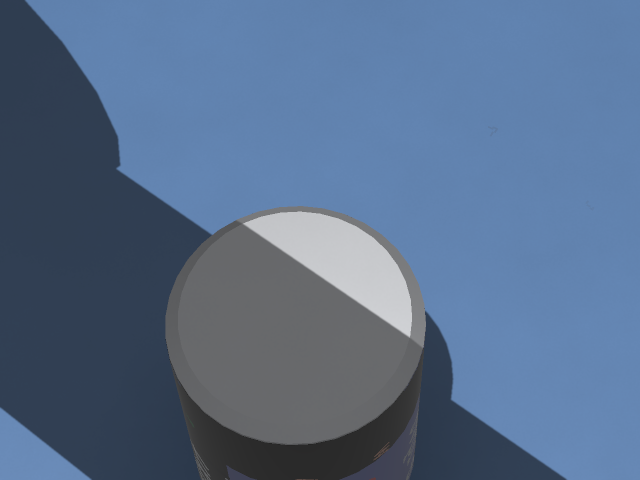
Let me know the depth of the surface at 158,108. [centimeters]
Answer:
62.2 centimeters or so.
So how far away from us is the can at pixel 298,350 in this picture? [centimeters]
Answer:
45.5 centimeters, roughly.
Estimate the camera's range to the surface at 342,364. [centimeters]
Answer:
The camera is 45.3 centimeters from the surface at 342,364.
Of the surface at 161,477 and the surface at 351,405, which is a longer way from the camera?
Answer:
The surface at 161,477.
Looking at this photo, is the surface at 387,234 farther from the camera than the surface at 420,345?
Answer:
Yes.
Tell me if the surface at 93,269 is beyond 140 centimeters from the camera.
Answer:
No.
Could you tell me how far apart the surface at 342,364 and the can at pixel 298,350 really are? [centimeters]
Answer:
Best guess: 1.3 centimeters.
